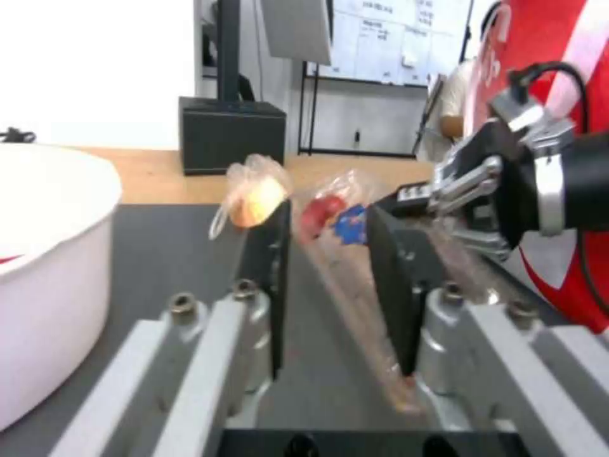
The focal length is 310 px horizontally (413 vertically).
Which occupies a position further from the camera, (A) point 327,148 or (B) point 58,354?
(A) point 327,148

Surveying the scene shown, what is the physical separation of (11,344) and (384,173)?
69.4 cm

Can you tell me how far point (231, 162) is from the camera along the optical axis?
0.60 m

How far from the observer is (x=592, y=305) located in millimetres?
303

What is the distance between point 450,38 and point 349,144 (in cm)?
127.8

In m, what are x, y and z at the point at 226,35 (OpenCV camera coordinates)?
(-0.196, -0.368, 0.768)

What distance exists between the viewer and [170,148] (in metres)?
0.70

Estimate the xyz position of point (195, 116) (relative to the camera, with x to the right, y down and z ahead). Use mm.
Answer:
(-197, -154, 553)

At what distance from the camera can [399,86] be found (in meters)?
3.09

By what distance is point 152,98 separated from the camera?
66.7 cm

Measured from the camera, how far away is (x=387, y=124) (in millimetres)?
3404

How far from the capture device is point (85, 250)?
203 mm

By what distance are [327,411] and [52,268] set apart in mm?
194

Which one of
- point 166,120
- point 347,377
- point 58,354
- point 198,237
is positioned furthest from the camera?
point 166,120

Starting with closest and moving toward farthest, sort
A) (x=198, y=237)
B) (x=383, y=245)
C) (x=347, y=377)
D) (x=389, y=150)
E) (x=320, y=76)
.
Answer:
(x=383, y=245) < (x=347, y=377) < (x=198, y=237) < (x=320, y=76) < (x=389, y=150)

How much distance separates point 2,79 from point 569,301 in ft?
3.14

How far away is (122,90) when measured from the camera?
0.65 metres

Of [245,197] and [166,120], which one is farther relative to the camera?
[166,120]

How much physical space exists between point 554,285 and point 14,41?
92.4cm

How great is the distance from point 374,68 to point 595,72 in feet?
9.40

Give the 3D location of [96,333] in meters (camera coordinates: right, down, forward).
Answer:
(-0.167, 0.062, 0.244)

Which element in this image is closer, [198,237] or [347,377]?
[347,377]

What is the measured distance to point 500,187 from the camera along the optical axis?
0.21 metres
